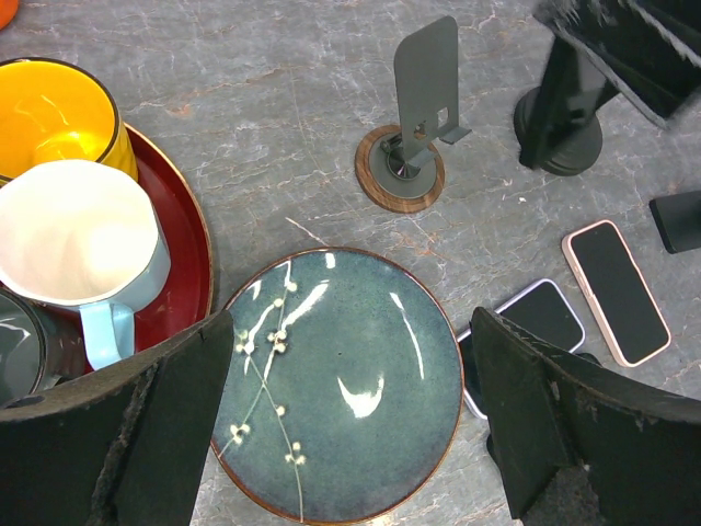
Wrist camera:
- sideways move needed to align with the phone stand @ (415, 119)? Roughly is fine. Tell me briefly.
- 5 centimeters right to line up with the phone stand @ (415, 119).
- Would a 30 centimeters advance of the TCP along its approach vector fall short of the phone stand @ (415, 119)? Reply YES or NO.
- NO
